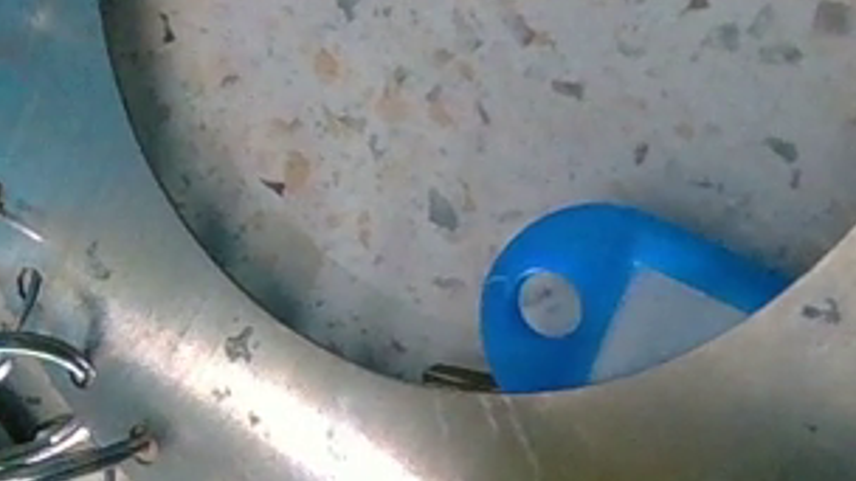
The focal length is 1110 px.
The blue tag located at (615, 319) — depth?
about 9.9cm
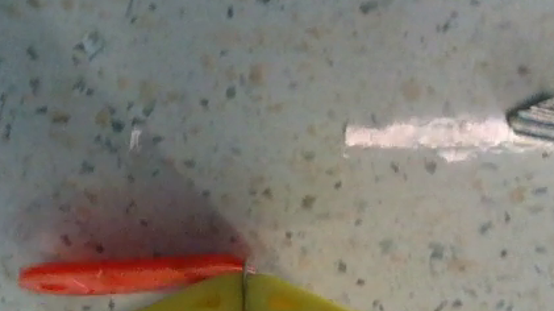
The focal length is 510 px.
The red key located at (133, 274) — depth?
about 11.0cm
